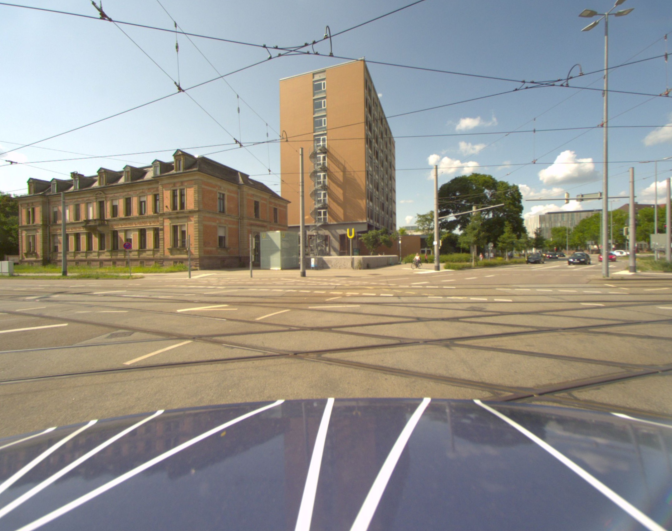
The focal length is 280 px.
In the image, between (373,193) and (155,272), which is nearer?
(155,272)

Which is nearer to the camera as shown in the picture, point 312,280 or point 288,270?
point 312,280

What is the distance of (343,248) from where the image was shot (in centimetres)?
5991

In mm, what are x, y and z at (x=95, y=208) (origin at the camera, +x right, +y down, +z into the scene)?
(-32692, -7773, 37823)

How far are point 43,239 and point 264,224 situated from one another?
3243 centimetres

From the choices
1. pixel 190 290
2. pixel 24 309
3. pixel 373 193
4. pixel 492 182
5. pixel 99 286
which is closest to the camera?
pixel 24 309

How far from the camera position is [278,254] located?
30.4 m

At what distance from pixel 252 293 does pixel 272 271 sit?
650 inches

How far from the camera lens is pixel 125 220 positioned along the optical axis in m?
35.7

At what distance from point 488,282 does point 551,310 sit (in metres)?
9.90

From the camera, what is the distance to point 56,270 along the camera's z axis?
3369cm

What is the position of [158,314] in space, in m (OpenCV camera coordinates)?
(-5.18, 1.42, 8.25)

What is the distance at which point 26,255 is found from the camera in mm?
42413

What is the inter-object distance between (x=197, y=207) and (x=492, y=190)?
6293 cm

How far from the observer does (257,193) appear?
1544 inches

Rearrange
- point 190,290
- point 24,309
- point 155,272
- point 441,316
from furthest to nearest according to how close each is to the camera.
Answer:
point 155,272, point 190,290, point 24,309, point 441,316

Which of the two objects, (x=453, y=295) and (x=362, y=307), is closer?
(x=362, y=307)

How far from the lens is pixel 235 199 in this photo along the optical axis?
36292 millimetres

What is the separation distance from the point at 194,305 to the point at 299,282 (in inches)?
357

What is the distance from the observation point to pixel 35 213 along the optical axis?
4194cm

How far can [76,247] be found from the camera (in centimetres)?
3968

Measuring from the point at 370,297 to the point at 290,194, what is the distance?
164 ft

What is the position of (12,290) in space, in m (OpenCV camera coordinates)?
(-17.74, 1.36, 15.31)
